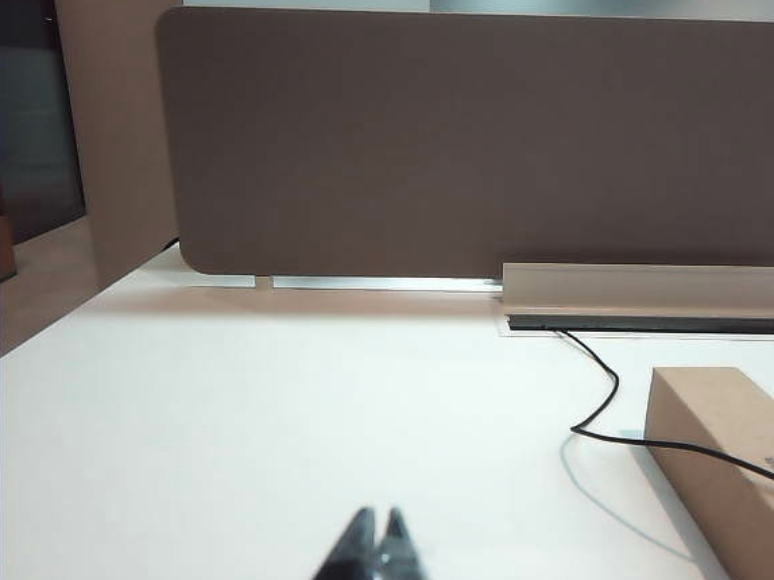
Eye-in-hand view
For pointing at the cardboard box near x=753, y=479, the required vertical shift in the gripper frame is down.
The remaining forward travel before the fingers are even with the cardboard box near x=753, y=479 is 179 millimetres.
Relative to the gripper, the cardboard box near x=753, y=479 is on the right.
